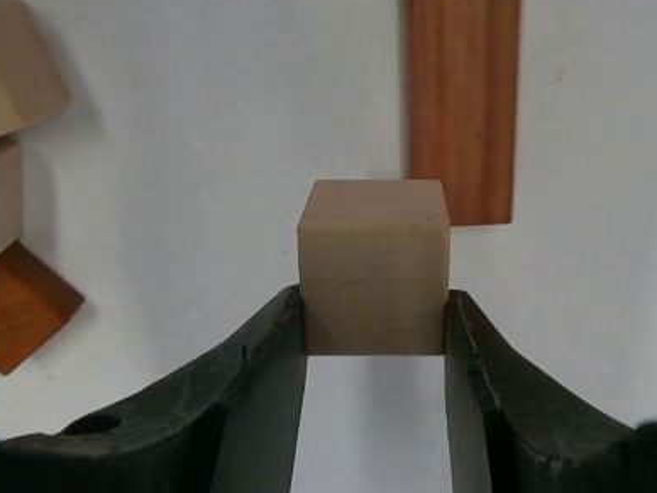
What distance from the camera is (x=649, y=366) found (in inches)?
8.76

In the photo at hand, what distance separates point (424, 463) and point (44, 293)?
0.139m

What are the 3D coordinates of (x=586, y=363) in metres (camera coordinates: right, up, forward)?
(0.089, -0.040, 0.222)

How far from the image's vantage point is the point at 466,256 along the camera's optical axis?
207 millimetres

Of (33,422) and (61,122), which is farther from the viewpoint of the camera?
(33,422)

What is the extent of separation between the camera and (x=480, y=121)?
17.5cm

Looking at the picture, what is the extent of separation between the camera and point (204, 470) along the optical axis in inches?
2.94

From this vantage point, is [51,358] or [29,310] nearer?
[29,310]

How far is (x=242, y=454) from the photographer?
0.300 ft

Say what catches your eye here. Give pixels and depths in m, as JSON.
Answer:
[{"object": "reddish-brown flat bar", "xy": [464, 46], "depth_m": 0.167}, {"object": "tan cube", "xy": [373, 261], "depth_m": 0.130}]

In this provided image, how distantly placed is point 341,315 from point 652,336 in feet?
0.451

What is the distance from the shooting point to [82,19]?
182 millimetres

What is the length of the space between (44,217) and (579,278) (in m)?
0.166

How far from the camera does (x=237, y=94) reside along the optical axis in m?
0.189

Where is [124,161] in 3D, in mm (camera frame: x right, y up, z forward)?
(-58, 25, 198)

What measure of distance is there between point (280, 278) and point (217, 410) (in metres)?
0.130

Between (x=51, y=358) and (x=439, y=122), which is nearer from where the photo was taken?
(x=439, y=122)

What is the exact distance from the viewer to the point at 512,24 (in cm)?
16.5
